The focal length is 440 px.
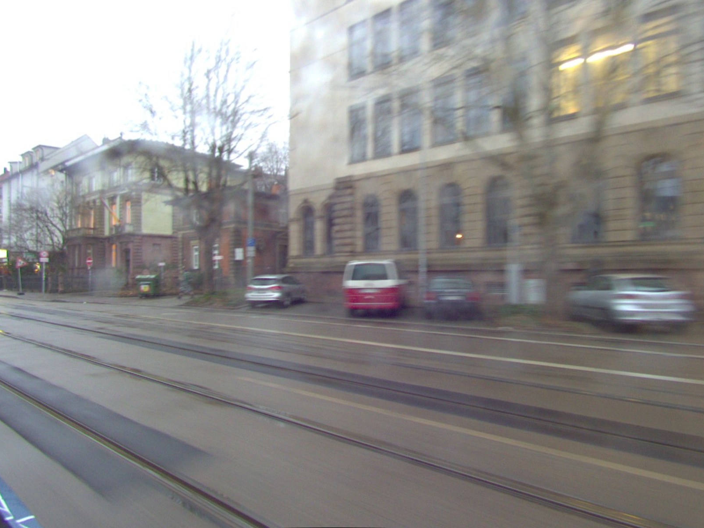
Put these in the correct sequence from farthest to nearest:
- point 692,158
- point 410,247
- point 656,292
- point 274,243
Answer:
point 274,243
point 410,247
point 692,158
point 656,292

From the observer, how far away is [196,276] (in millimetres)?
29741

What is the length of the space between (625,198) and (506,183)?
5.09 m

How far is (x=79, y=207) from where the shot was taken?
46.5 m

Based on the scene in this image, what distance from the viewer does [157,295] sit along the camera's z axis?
2778 cm

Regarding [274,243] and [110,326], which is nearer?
[110,326]

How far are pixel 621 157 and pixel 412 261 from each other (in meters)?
9.24

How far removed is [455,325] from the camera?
13.0 metres

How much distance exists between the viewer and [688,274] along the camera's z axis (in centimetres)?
1481

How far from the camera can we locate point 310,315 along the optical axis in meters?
16.9

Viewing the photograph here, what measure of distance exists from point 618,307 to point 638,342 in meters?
0.86

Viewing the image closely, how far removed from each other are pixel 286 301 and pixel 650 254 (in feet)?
46.2

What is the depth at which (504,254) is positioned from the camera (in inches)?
736

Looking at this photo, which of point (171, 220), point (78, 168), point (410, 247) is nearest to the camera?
point (410, 247)

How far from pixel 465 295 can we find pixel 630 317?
4238mm

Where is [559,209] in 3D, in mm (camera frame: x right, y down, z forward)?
(5603, -1437, 12049)

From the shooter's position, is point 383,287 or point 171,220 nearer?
point 383,287

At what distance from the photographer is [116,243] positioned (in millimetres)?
41326

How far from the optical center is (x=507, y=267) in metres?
18.3

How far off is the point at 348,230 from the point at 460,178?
662 cm

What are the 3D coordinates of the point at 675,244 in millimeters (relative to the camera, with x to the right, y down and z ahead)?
(10903, -626, 15184)

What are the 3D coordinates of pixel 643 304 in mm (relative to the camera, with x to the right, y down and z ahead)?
(6921, 931, 10674)

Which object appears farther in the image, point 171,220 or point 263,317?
point 171,220
